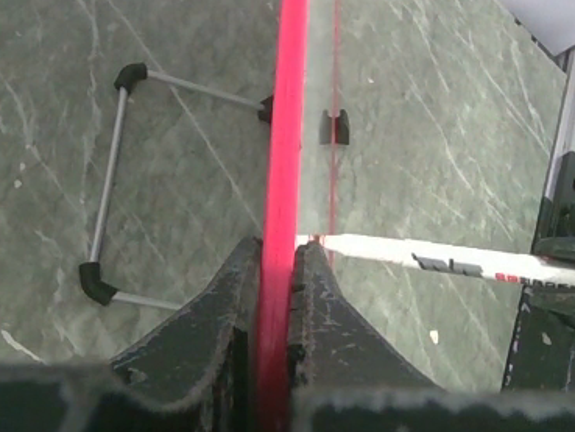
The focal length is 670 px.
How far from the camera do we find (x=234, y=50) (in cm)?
48.9

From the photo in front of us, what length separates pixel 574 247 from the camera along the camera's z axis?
0.223 metres

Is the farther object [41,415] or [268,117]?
[268,117]

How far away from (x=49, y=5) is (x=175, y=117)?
10.4cm

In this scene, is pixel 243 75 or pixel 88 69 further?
pixel 243 75

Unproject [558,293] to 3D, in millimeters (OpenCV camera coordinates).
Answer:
(92, 26, 226)

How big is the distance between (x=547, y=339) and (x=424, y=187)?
167 millimetres

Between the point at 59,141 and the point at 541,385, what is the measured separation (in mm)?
410

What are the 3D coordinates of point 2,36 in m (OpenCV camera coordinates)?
(-0.166, -0.105, 0.392)

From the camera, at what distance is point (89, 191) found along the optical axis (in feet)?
1.279

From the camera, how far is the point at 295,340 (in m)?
0.095

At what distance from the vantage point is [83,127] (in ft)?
1.315

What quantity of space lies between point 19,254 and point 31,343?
0.047 metres

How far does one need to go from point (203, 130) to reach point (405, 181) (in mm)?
183

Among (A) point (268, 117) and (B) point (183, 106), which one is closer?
(B) point (183, 106)

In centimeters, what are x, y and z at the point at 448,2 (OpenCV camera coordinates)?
(16.8, -22.4, 68.5)

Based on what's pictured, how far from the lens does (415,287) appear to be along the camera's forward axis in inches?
19.98

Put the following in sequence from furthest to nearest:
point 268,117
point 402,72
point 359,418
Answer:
1. point 402,72
2. point 268,117
3. point 359,418

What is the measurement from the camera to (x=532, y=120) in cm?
69.0

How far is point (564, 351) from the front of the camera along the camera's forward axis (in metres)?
0.574

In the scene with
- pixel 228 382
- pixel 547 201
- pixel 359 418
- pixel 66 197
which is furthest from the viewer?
pixel 547 201

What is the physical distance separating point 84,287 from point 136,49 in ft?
0.546

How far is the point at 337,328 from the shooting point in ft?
0.312
